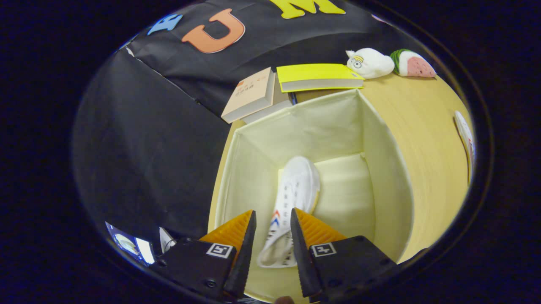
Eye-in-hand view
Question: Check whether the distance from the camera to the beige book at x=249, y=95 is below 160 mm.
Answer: No

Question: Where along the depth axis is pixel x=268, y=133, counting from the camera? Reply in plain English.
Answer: Approximately 213 mm.

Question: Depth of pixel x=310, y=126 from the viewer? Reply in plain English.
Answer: It's about 193 mm away.

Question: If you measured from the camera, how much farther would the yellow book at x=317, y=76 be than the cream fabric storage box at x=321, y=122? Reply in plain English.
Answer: The gap is 129 mm.

